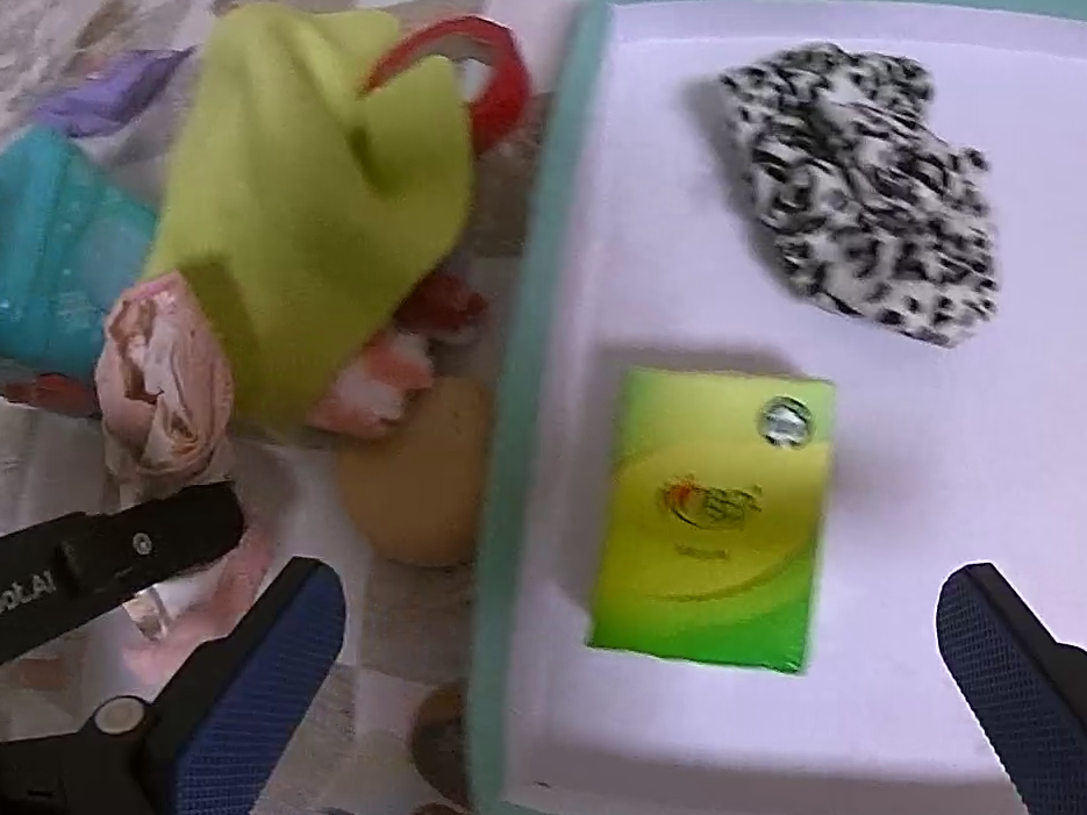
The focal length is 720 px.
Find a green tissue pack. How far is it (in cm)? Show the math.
Position in the image: (722, 460)
Opposite edges: (694, 660), (732, 373)
Size in the image = sqrt((732 - 694)^2 + (660 - 373)^2) = 290 px
True size ≈ 6.3 cm
Depth = focal length * true size / size in the image = 720 * 6.3 / 290 = 15.6 cm
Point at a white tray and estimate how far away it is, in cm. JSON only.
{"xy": [1084, 450], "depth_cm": 15.6}
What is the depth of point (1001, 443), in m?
0.162
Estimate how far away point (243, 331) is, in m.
0.180
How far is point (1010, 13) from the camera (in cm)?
18.3
